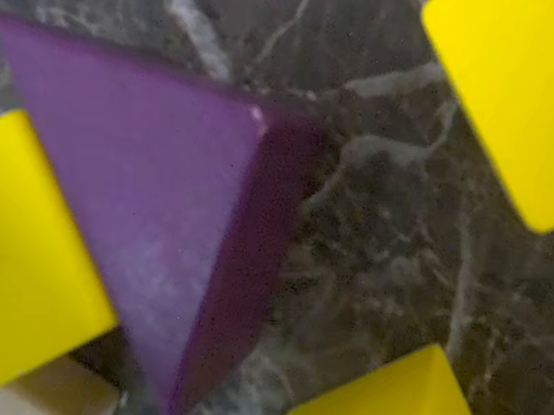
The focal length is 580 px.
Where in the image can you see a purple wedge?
[155, 204]

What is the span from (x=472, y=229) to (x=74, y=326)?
0.061 meters

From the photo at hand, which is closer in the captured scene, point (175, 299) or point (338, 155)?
point (175, 299)

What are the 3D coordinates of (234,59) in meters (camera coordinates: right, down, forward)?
(-0.006, -0.025, 0.106)

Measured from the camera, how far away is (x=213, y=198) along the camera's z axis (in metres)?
0.077

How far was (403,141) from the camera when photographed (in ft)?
0.319

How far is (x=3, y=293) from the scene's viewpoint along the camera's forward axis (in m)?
0.088

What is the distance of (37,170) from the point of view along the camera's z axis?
8.5 cm

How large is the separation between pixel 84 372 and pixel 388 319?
5.6 centimetres

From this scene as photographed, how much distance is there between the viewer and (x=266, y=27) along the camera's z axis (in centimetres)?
10.3

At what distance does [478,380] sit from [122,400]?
66 millimetres

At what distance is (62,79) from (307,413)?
0.196 ft

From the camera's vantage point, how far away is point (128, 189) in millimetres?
81

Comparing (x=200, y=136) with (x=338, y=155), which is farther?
(x=338, y=155)

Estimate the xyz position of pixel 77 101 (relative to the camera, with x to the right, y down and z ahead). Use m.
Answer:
(-0.025, -0.013, 0.082)

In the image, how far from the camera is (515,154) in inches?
2.52

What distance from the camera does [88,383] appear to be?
11.5 cm
